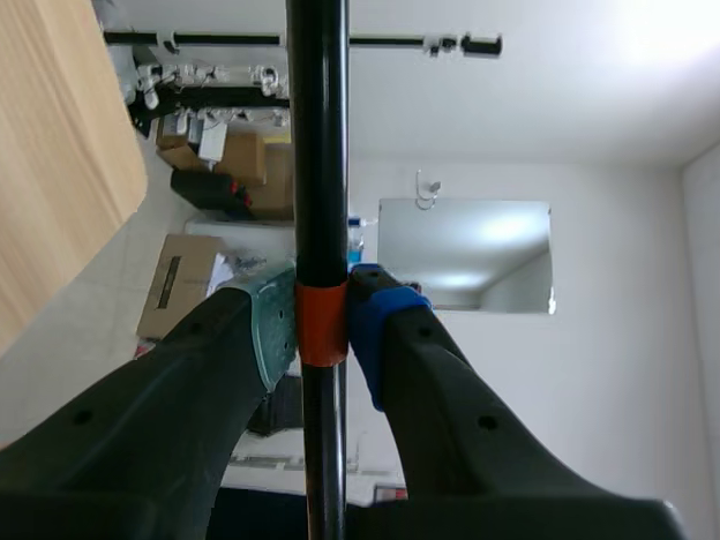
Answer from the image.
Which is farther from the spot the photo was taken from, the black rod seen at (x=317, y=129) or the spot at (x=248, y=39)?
The spot at (x=248, y=39)
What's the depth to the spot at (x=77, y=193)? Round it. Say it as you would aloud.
Forty-two centimetres
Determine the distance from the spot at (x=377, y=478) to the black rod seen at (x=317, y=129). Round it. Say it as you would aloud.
Two hundred thirty-eight centimetres
